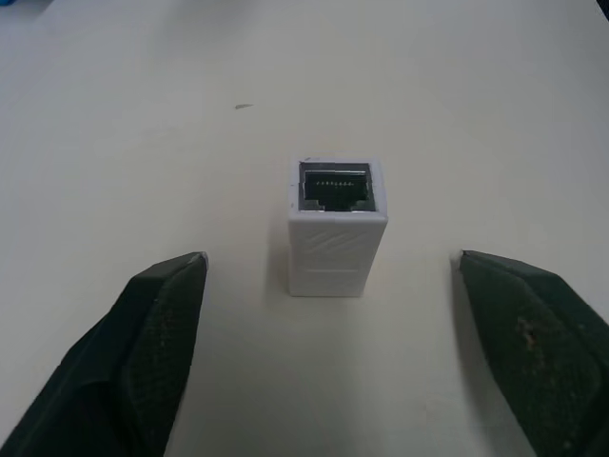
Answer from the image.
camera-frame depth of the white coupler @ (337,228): 7.9 cm
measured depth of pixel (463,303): 10.1 cm
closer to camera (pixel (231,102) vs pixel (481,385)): Pixel (481,385)
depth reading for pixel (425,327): 9.7 cm
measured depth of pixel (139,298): 6.8 cm
